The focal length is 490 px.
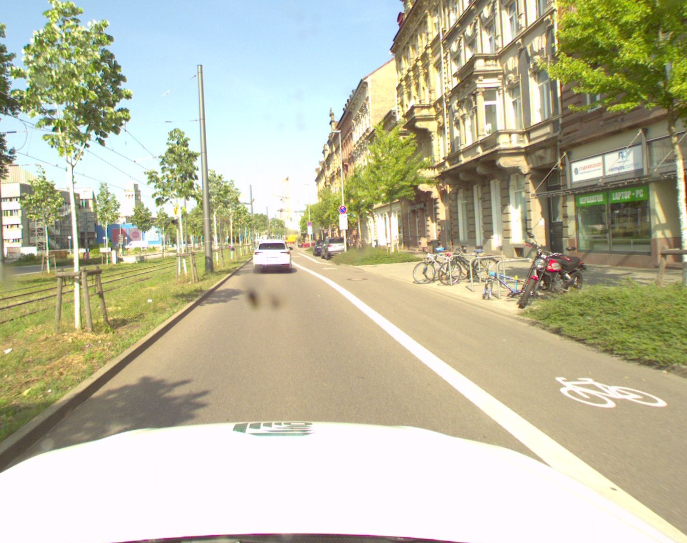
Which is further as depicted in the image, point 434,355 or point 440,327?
point 440,327

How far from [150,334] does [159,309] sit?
9.68ft

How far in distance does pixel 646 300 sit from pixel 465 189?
22.7 meters

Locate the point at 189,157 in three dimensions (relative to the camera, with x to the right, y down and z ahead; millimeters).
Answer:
(-5938, -4301, 17599)

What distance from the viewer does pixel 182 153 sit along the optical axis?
16.8 metres

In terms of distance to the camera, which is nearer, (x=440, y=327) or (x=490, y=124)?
(x=440, y=327)

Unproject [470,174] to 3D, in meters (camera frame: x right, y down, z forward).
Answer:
(6.28, -5.02, 26.15)

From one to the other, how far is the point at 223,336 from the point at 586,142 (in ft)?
51.0

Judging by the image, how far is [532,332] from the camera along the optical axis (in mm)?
8213

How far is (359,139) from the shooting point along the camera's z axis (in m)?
61.7

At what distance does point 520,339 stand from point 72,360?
6.20 metres

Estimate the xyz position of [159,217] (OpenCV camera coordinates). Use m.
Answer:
(-22.19, -6.32, 55.07)

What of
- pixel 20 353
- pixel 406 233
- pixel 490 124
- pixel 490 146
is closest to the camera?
pixel 20 353

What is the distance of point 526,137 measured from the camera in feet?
71.8

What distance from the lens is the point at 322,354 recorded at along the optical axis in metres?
6.55

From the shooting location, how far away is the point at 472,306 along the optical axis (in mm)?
11029

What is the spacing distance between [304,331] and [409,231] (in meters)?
35.4

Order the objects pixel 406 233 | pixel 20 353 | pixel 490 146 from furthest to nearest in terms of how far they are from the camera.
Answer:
pixel 406 233
pixel 490 146
pixel 20 353

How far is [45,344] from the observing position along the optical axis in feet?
22.8

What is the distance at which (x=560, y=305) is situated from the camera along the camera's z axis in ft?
27.8

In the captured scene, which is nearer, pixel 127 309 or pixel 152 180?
pixel 127 309

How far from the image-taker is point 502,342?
7.41 m

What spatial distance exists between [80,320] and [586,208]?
57.1 ft
